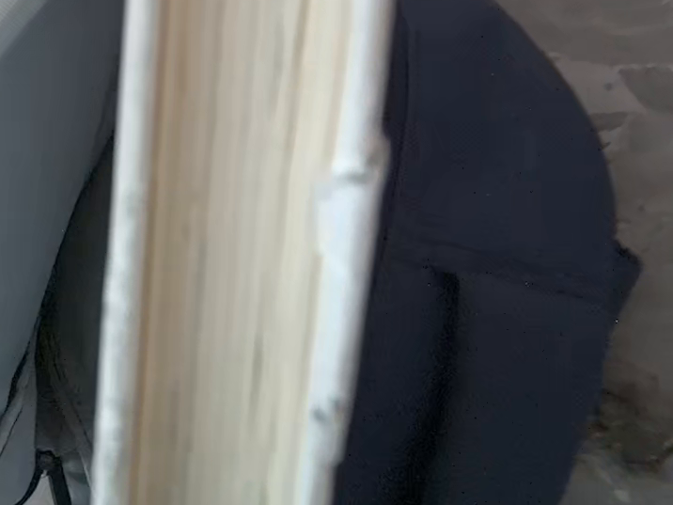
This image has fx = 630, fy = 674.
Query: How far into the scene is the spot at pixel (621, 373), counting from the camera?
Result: 22.0 cm.
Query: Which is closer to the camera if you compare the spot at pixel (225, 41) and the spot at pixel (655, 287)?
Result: The spot at pixel (225, 41).
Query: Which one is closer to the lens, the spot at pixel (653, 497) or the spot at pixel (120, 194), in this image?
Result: The spot at pixel (120, 194).
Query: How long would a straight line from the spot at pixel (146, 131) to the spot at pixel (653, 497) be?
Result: 19.9 cm.
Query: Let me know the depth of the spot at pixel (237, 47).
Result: 5.2 cm.
